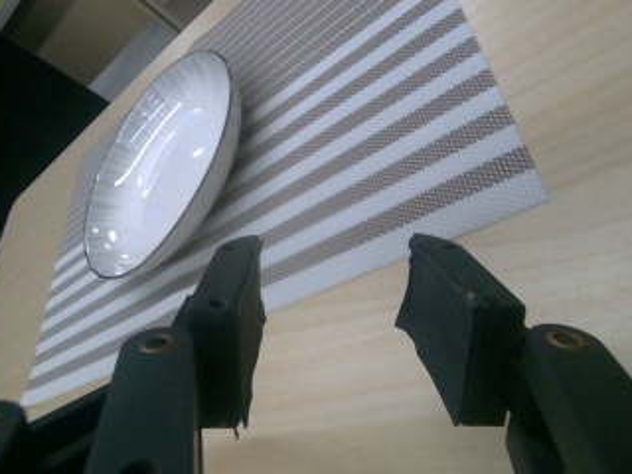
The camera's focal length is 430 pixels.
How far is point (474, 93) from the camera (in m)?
0.193
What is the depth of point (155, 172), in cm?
37.2
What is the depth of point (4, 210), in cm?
137.5
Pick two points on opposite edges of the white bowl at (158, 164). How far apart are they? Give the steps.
Physical size: about 18.0 cm
Edges: (102, 277), (225, 61)
Size in the image = sqrt((225 - 102)^2 + (277 - 61)^2) = 249 px
